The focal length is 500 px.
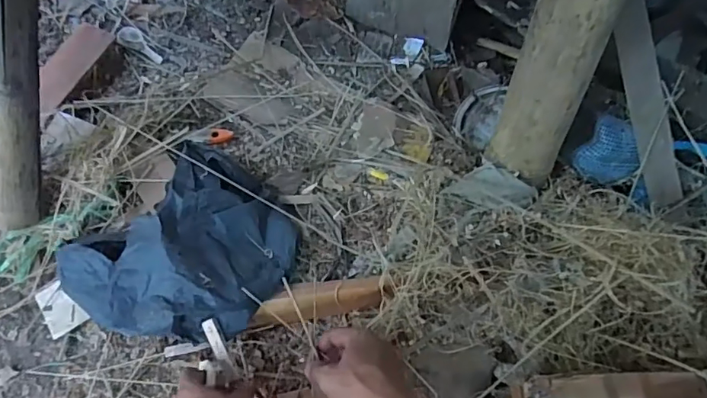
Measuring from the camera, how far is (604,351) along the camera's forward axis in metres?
0.529

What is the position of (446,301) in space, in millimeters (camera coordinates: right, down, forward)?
(104, 114, 576)

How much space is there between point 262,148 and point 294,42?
0.197 metres

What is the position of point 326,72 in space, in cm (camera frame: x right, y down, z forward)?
(-4.1, -19.2, 75.8)

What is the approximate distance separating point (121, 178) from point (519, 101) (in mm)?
488

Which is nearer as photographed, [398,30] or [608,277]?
[608,277]

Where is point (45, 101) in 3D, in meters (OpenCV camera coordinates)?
(-0.396, -0.126, 0.632)

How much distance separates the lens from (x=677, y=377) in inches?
16.13

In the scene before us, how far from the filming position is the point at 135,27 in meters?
0.768

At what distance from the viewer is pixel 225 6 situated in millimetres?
806

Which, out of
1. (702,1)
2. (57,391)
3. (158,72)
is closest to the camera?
(57,391)

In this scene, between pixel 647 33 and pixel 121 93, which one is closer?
pixel 647 33

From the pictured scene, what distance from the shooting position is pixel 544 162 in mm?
622

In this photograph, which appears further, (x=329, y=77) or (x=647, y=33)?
(x=329, y=77)

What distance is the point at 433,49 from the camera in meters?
0.781

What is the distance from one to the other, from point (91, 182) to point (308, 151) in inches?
10.76

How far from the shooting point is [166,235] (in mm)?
535

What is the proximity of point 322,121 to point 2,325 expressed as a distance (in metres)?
0.455

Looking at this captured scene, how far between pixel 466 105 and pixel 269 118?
291 millimetres

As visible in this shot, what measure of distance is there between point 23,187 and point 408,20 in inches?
22.50

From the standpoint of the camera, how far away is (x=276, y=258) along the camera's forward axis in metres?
0.582

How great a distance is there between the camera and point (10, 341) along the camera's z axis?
0.557m

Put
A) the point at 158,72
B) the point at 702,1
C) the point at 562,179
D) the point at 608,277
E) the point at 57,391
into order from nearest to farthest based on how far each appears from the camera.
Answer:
the point at 608,277 < the point at 57,391 < the point at 562,179 < the point at 158,72 < the point at 702,1
